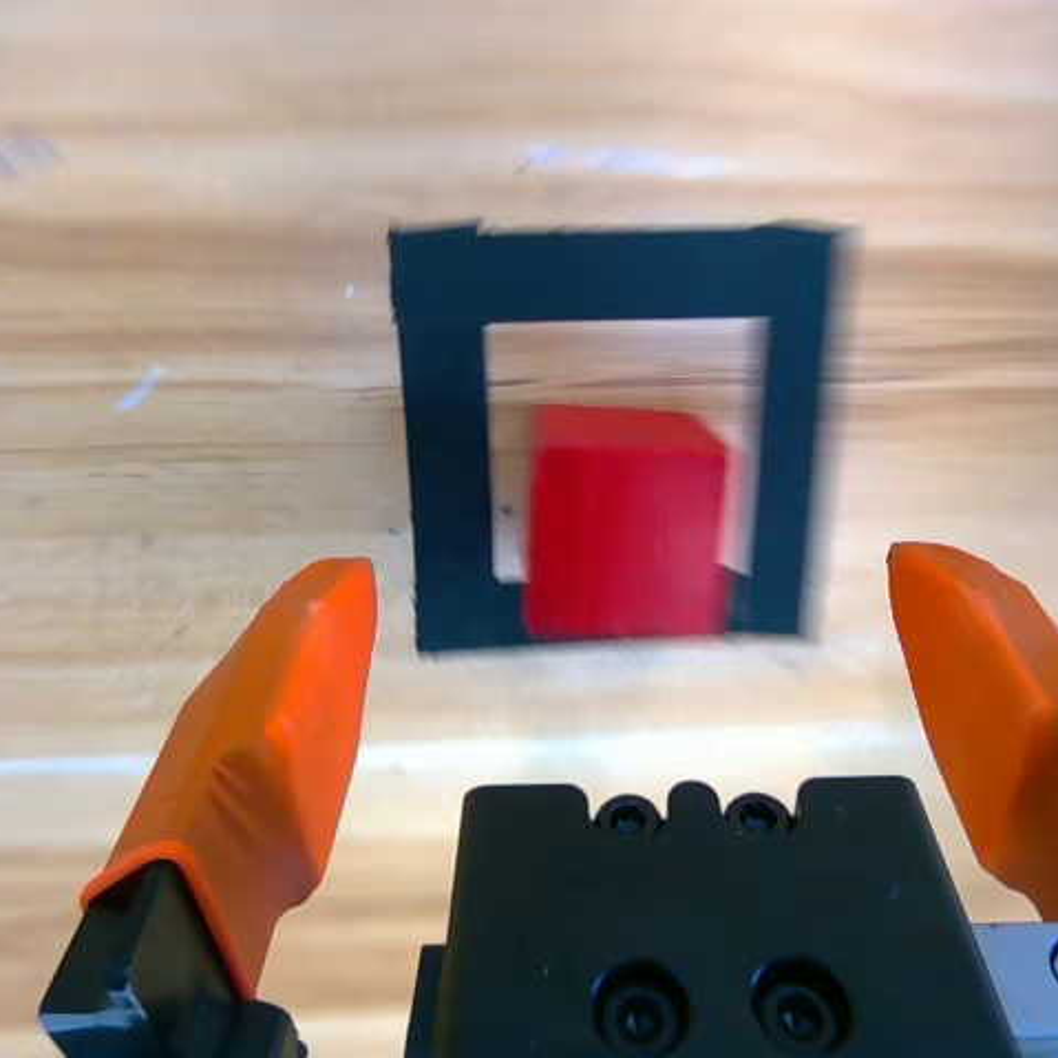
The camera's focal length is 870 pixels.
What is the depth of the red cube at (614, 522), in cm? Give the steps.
True size ≈ 3.8 cm
Edges: (531, 522), (721, 522)
Apparent size = 721 − 531 = 190 px
Depth = focal length × true size ÷ apparent size = 870 × 3.8 ÷ 190 = 17.4 cm
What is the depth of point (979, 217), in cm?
19.7
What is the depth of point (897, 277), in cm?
20.0
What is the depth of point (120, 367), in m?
0.194
